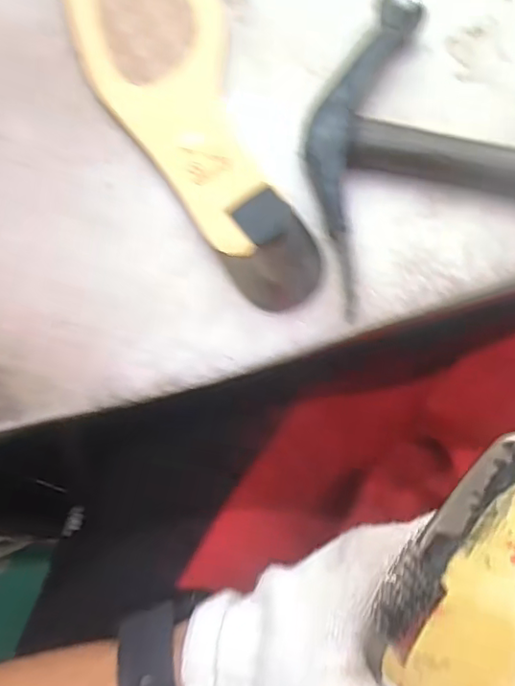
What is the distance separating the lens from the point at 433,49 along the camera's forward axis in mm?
312

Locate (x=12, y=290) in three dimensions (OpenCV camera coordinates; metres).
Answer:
(-0.120, -0.026, 0.302)

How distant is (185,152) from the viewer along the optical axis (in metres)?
0.30

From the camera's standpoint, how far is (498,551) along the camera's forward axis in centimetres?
19.6

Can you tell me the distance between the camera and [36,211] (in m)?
0.31

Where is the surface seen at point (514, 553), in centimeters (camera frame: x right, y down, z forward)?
(8.3, 6.8, 19.3)

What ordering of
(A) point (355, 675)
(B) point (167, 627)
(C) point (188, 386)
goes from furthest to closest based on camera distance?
(C) point (188, 386), (B) point (167, 627), (A) point (355, 675)

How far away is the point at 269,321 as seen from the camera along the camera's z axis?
0.968 feet

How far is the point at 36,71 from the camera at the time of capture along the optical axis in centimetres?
32.2

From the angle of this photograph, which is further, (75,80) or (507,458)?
(75,80)

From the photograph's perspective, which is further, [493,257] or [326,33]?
[326,33]

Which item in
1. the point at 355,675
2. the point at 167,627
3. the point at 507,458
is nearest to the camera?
the point at 507,458

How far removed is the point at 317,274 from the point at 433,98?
0.382 ft

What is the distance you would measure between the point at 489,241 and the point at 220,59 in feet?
0.56

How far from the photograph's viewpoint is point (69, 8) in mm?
316

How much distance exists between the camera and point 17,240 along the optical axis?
30.5cm

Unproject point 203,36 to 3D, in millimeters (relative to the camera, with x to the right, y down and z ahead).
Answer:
(-29, -165, 314)

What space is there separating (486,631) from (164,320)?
18.9 cm

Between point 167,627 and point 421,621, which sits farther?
point 167,627

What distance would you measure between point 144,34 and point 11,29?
0.07 m

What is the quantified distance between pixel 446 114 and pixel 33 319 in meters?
0.24

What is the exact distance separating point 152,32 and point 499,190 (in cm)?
20.0

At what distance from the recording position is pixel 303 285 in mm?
291
